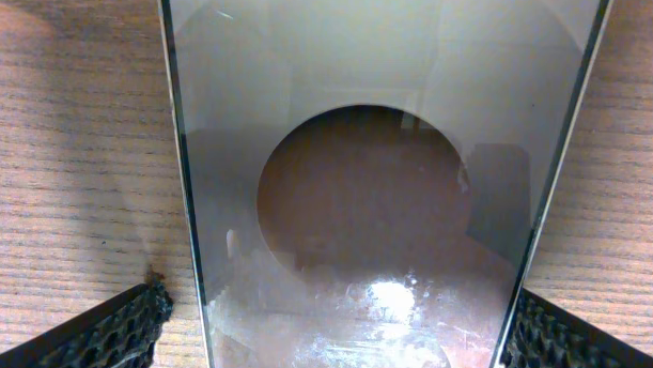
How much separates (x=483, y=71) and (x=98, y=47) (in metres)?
0.078

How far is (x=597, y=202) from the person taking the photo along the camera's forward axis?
0.271 feet

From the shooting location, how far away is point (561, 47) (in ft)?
0.222

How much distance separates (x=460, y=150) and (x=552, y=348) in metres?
0.048

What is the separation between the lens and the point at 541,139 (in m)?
0.074

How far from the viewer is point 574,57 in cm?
6.8

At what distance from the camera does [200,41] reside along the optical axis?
2.68 inches

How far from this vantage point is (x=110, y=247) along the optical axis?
89mm

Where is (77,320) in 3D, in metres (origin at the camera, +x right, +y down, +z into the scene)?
(-0.052, 0.028, 0.072)

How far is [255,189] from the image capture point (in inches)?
3.11

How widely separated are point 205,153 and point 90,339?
45 mm

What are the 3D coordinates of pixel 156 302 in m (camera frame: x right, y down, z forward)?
(-0.046, 0.032, 0.095)

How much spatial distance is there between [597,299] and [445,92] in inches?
2.95

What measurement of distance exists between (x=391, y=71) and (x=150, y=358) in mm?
98

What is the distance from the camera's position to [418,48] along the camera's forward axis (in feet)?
0.220

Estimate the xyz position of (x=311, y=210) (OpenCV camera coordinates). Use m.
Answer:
(-0.003, 0.006, 0.080)

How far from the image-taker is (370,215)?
80 millimetres

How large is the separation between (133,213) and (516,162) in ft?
0.297
